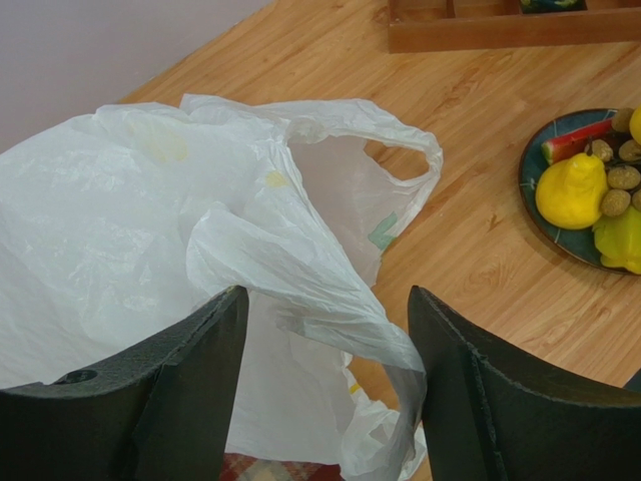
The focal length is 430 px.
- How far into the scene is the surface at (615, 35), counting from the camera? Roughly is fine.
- ~0.57 meters
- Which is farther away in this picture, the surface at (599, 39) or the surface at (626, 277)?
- the surface at (599, 39)
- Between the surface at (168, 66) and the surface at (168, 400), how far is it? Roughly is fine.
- ~0.69 meters
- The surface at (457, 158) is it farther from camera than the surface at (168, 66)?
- no
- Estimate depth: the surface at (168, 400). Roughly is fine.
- ~0.08 meters
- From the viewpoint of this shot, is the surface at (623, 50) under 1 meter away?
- yes
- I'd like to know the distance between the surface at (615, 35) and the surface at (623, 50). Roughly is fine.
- ~0.02 meters
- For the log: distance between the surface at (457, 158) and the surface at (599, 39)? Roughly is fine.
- ~0.28 meters
